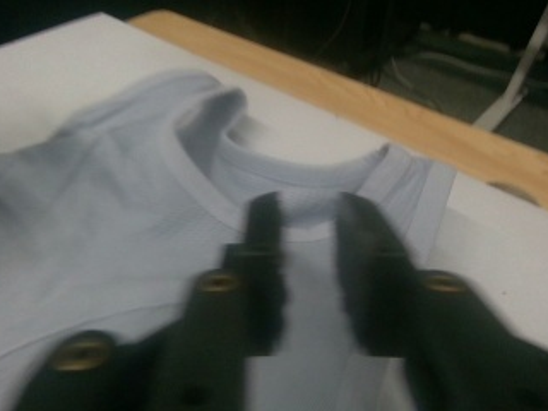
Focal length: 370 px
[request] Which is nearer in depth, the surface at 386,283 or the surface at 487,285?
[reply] The surface at 386,283.
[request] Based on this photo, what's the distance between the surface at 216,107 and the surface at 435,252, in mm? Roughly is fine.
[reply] 189 mm.
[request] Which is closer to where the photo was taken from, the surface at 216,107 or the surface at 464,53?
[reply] The surface at 216,107.
